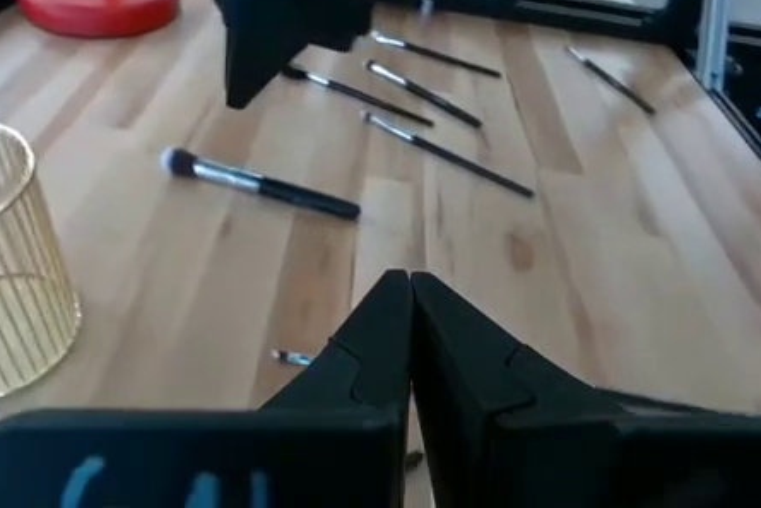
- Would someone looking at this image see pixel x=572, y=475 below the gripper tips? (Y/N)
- Y.
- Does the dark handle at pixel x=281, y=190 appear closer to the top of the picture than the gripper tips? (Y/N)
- Y.
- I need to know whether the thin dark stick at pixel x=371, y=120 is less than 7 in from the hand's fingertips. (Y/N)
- N.
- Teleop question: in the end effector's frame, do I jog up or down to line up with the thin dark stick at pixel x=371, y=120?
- Down.
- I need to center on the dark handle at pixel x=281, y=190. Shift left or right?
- Left.
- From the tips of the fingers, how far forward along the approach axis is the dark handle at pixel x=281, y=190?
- About 261 mm.
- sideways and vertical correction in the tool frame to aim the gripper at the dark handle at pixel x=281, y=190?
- Left 69 mm, down 63 mm.
